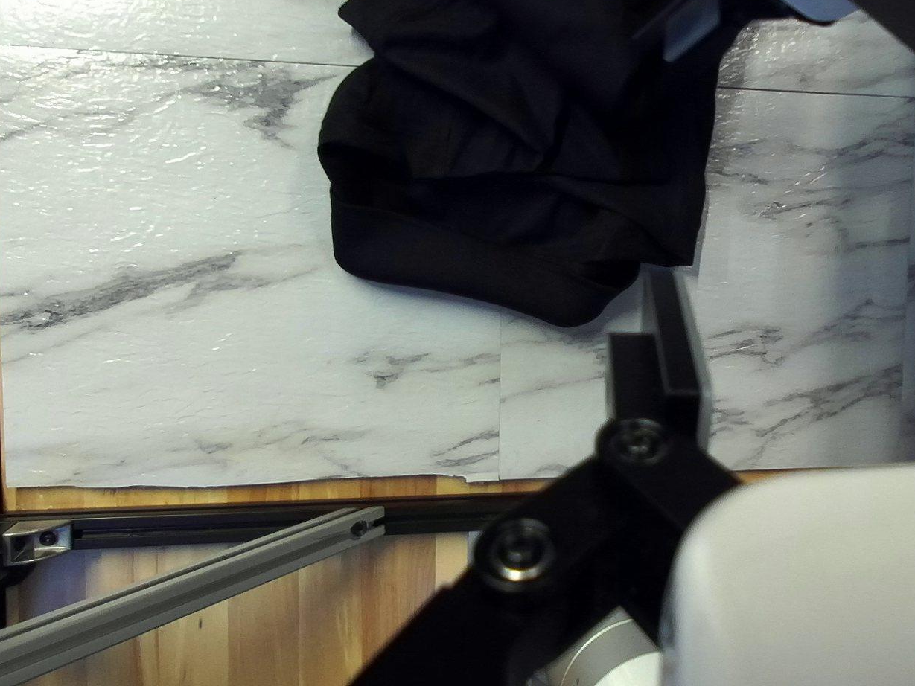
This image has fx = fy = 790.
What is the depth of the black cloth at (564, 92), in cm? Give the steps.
Actual size ≈ 23.2 cm
Edges: (369, 45), (711, 128)
Apparent size = √((711 - 369)² + (128 - 45)²) = 352 px
Distance from the camera = focal length × actual size / apparent size = 790 × 23.2 / 352 = 52.1 cm
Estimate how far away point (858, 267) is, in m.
0.587
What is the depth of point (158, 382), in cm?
49.4
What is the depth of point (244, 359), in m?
0.503
